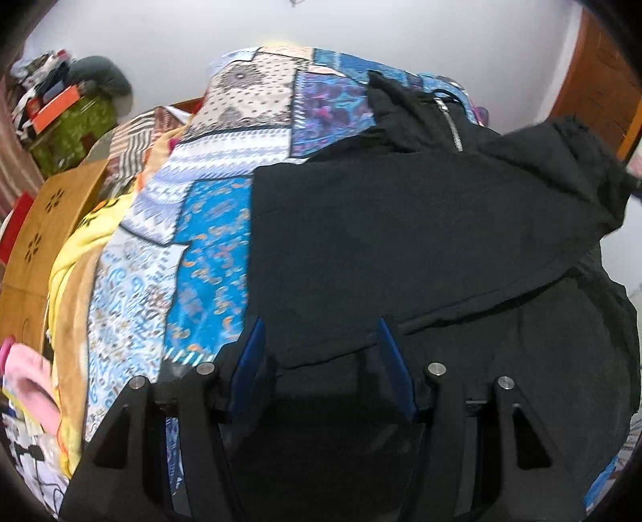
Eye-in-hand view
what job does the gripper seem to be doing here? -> It looks to be folding or spreading out a black zip-neck garment.
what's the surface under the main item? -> A bed with a patchwork-print cover
If you measured from the camera, would the bed at (225, 225) or pixel (200, 176) be closer? -> The bed at (225, 225)
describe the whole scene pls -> A black garment with a zip at the neck lies partly folded on a blue and white patchwork-patterned cover, with a black two-fingered gripper in front of it. To the left are a wooden board, yellow and tan fabric and a pink item, with a pile of mixed things in the far corner. Behind is a pale wall, with a brown wooden door at the right.
